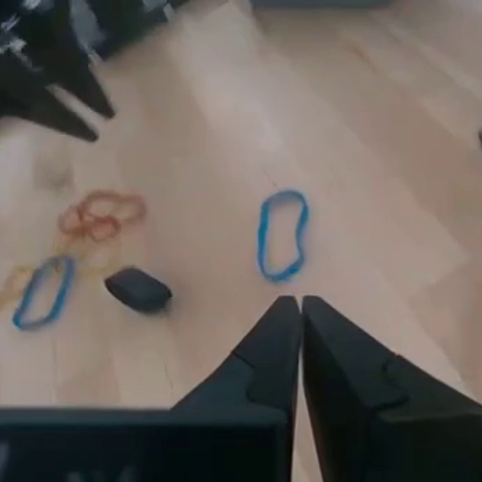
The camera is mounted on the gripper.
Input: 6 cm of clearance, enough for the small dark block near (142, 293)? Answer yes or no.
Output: Yes
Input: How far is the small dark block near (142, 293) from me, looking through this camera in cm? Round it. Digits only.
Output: 32
